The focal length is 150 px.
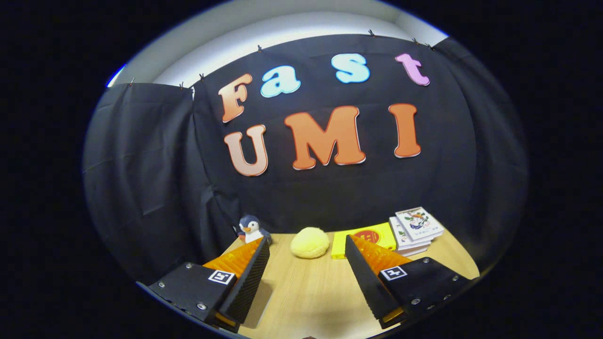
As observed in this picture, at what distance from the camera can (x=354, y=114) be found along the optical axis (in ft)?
2.195

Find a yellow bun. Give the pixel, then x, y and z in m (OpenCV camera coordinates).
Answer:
(309, 242), at (0.013, 0.308, 0.572)

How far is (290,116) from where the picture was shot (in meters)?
0.753

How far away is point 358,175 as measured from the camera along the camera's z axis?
2.432ft

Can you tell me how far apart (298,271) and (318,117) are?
81.0 centimetres

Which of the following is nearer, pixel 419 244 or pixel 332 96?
pixel 419 244

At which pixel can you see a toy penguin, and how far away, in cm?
(251, 229), 66.3 cm

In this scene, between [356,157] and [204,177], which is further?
[204,177]

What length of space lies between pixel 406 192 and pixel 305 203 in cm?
56.3

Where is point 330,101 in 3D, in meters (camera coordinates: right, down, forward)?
(0.118, -0.424, 0.687)

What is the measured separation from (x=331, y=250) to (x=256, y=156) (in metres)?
0.701

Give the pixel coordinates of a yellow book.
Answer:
(365, 238)

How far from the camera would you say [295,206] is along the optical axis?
87.1cm

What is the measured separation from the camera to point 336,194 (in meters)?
0.791

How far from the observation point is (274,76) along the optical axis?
2.358 ft

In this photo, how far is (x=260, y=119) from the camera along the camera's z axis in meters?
0.804

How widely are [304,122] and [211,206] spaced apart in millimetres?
918

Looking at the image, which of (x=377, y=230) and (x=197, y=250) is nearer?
(x=377, y=230)

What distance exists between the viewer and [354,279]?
411mm

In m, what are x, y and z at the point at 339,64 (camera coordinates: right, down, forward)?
(0.184, -0.702, 0.619)
